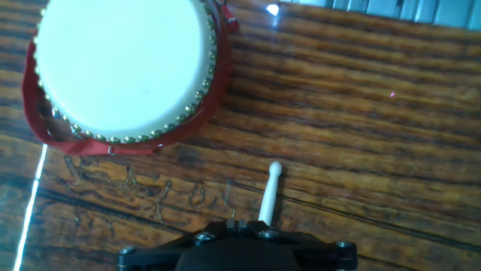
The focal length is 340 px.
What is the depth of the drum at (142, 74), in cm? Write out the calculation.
Physical span ≈ 17.7 cm
Endpoints: (37, 74), (229, 74)
Span in the image = 229 − 37 = 192 px
Distance from the camera = focal length × physical span / span in the image = 340 × 17.7 / 192 = 31.3 cm
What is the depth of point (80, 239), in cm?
42.0
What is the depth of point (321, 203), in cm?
40.6
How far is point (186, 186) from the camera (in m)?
0.41
